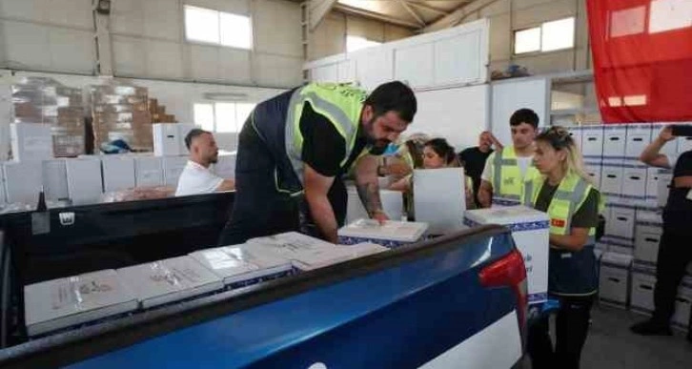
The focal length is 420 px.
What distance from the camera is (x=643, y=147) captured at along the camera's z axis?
13.2 feet

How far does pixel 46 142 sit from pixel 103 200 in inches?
33.5

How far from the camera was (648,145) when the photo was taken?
3785mm

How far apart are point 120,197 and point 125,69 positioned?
230 inches

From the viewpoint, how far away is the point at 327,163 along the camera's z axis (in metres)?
1.64

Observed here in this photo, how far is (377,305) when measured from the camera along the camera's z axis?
2.32 ft

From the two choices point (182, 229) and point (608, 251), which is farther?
point (608, 251)

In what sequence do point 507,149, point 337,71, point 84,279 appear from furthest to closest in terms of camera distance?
point 337,71 → point 507,149 → point 84,279

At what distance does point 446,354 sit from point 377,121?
3.45 ft

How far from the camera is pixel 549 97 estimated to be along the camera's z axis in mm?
7164

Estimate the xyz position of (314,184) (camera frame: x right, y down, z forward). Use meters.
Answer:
(-0.13, 0.00, 1.68)

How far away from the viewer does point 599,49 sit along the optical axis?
588cm

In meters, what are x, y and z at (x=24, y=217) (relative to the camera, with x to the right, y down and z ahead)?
(-1.16, 0.12, 1.52)

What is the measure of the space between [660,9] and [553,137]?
14.9ft

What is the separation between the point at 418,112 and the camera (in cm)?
909

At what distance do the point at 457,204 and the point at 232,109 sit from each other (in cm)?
960

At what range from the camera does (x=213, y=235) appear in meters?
2.10

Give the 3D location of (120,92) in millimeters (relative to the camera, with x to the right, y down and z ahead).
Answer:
(-4228, -1734, 7887)

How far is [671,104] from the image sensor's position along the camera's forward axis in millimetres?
5043

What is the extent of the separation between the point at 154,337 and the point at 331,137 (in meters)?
1.18

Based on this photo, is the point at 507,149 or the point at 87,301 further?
the point at 507,149

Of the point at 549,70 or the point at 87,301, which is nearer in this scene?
the point at 87,301

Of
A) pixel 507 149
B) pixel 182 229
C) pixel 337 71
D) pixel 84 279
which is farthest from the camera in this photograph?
pixel 337 71
